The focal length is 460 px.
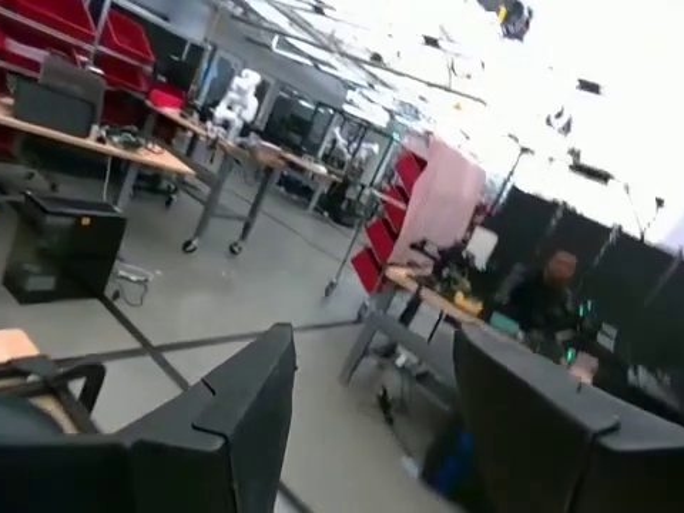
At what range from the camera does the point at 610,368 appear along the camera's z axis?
101.08 inches

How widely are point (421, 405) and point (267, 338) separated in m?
3.233

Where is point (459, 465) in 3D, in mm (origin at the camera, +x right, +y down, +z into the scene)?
(584, 1041, 2290)

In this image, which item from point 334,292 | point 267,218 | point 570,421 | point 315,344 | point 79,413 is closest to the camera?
point 570,421

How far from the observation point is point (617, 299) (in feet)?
8.907

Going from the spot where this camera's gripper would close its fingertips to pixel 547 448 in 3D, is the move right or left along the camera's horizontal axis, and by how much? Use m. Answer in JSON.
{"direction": "right", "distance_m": 0.023}

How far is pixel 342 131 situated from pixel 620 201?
3493 mm

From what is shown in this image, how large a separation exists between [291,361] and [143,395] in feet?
7.222

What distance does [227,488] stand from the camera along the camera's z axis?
2.36 inches

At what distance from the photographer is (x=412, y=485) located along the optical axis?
230.9 cm

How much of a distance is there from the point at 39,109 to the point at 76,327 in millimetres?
1310

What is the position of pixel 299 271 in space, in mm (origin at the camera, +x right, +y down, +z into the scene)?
(-428, 150, 4623)

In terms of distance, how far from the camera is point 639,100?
3.189 meters

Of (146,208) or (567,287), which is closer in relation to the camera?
(567,287)

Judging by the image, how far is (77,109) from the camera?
2.694 m

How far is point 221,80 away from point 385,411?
12.267 ft

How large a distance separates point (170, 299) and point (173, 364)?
2.309 ft

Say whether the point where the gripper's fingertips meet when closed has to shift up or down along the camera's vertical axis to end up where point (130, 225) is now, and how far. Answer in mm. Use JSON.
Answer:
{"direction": "up", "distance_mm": 276}

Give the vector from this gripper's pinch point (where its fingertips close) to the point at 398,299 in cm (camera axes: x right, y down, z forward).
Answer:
(38.6, 28.7, 313.7)

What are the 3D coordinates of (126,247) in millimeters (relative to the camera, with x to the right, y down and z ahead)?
(-1624, -70, 3380)

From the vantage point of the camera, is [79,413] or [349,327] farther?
[349,327]

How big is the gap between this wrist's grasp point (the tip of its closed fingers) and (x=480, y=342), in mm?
27

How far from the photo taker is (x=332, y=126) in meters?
5.640

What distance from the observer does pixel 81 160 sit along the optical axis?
3.073 m

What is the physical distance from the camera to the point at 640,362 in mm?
2422

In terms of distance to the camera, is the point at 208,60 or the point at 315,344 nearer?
the point at 315,344

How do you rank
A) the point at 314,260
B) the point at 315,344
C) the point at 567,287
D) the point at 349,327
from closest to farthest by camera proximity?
1. the point at 567,287
2. the point at 315,344
3. the point at 349,327
4. the point at 314,260
